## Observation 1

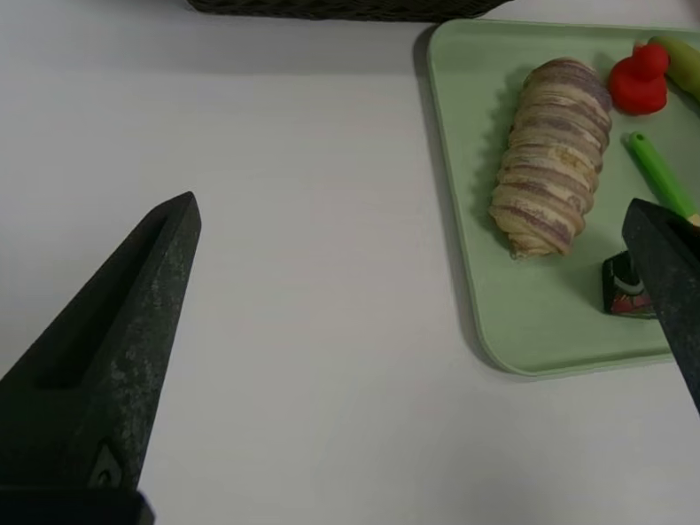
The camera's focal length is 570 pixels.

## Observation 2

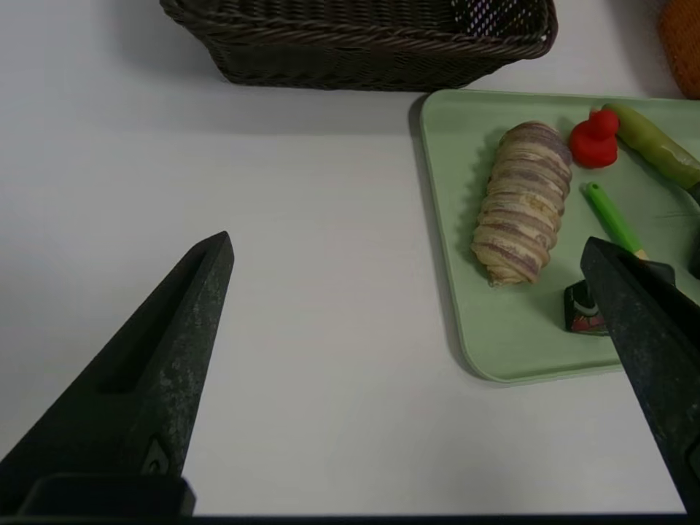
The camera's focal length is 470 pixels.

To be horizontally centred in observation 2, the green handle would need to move left.
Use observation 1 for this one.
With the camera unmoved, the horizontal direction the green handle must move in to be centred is left.
